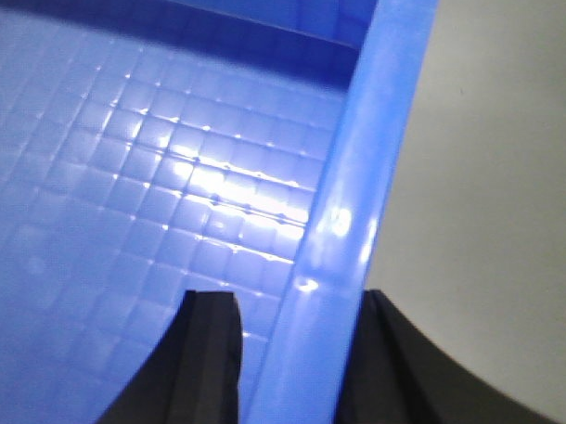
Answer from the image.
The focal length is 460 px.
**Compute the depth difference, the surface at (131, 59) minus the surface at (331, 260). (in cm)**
16.5 cm

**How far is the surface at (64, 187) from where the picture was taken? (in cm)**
26.9 cm

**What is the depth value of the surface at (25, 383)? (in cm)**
23.5 cm

